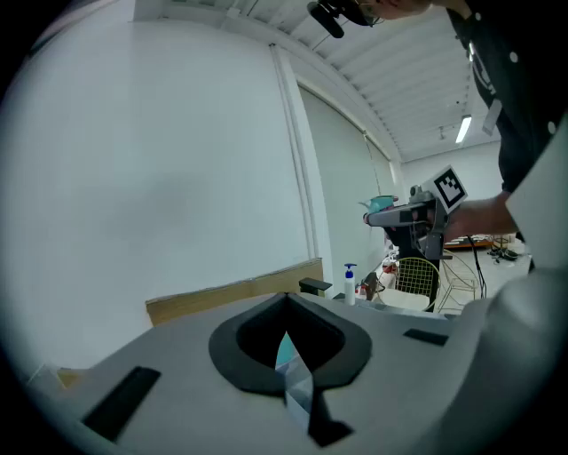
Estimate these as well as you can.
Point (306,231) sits 57 cm from the camera.
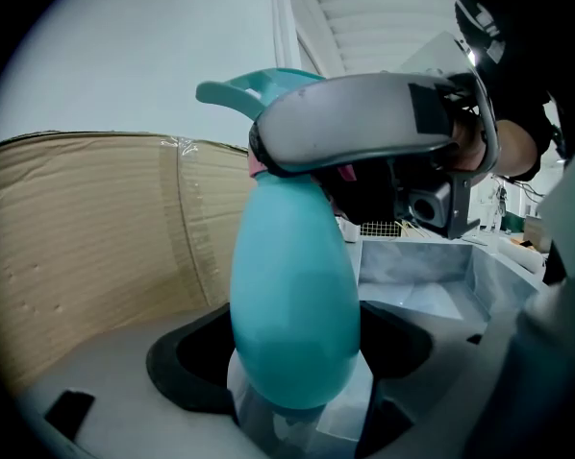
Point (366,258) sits 40 cm from the camera.
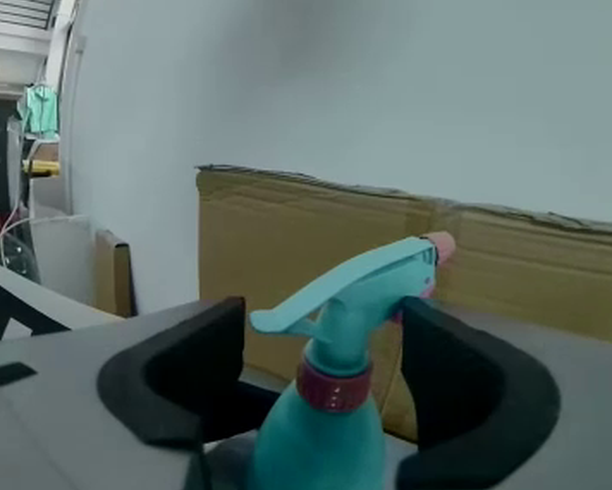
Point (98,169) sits 71 cm from the camera.
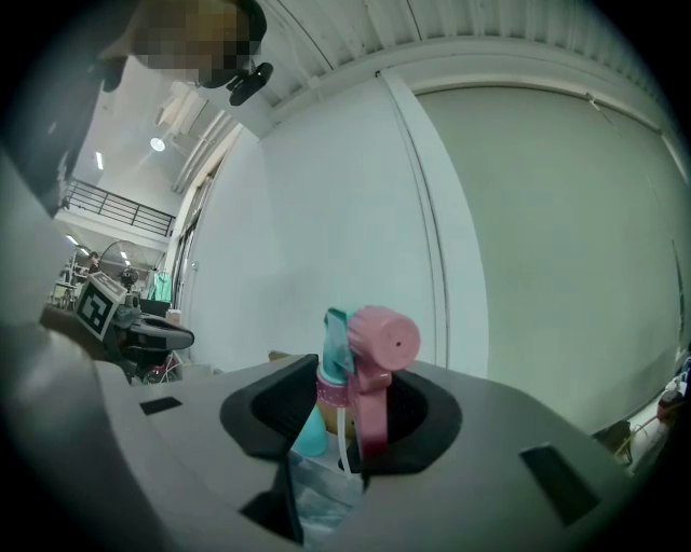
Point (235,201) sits 108 cm from the camera.
